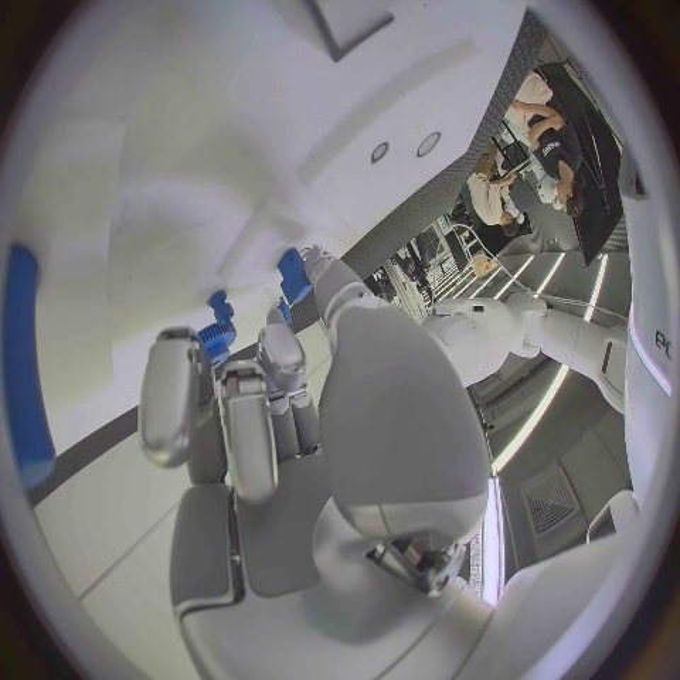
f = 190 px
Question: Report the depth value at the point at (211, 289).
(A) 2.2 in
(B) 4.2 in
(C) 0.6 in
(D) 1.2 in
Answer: B

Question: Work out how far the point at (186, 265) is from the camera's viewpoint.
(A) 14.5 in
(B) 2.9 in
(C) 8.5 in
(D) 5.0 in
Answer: B

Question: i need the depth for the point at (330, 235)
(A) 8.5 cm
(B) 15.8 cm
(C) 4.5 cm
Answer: B

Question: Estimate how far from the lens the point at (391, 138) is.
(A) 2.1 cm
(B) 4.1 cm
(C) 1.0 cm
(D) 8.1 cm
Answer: D

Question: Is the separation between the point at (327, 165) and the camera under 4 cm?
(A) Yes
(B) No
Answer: B

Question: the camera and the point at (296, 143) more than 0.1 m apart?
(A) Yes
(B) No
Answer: B

